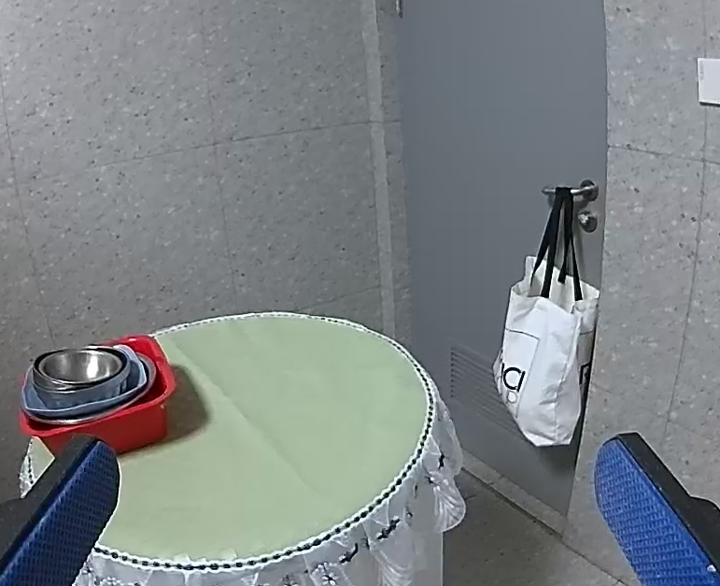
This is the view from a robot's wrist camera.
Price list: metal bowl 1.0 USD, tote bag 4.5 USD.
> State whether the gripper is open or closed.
Open
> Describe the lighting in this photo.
Fairly dim, even indoor light
> Tell me the distance from the viewpoint to point <560, 307>.
approximately 47.2 in
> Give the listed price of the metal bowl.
The metal bowl is listed at 1.0 USD.
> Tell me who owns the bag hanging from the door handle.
Can't tell from the photo
> Could you check which is nearer to the camera, the green cloth at <291, 434> or point <170, 538>?
point <170, 538>
> Say the depth of the red plastic basin at <123, 420>.
approximately 23.4 in
